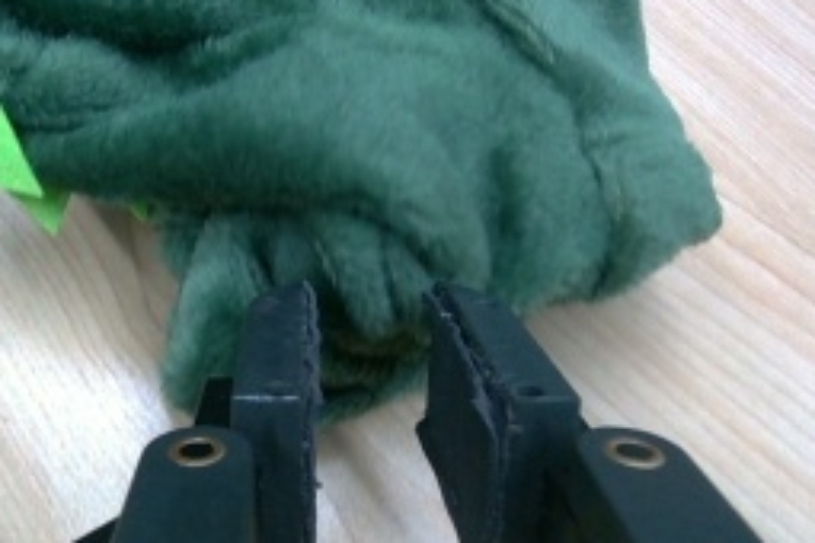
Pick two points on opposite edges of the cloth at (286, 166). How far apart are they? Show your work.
True size ≈ 12.1 cm
Opposite edges: (33, 166), (704, 166)
Size in pixels = 704 − 33 = 671 px
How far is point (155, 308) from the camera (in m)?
0.15
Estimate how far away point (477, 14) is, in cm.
12.4
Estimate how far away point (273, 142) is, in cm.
11.0
